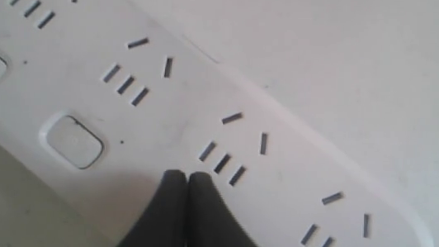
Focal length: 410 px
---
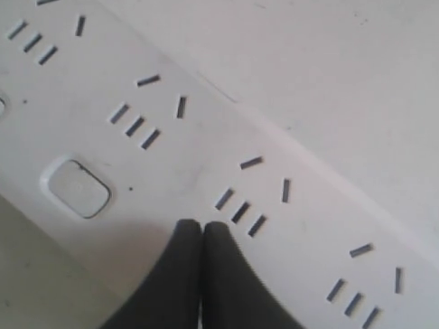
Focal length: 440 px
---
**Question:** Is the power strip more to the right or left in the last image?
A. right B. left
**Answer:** B

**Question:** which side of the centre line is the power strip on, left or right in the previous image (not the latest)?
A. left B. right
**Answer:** A

